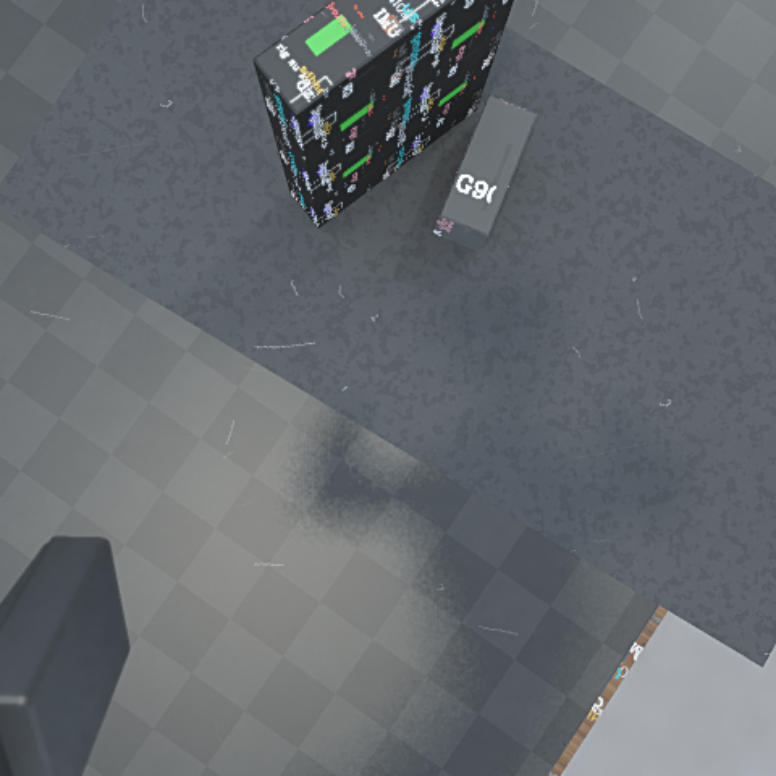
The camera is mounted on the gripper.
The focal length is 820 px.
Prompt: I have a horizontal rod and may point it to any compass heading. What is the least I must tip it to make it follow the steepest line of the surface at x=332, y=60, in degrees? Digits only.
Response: 0

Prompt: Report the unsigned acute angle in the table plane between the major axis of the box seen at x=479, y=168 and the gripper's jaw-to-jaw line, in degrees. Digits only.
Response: 69

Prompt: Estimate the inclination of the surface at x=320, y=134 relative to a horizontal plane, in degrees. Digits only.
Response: 90

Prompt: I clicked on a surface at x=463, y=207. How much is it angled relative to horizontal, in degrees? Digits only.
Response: 0

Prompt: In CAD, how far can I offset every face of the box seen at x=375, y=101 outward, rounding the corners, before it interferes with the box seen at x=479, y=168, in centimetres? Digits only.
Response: 0.5

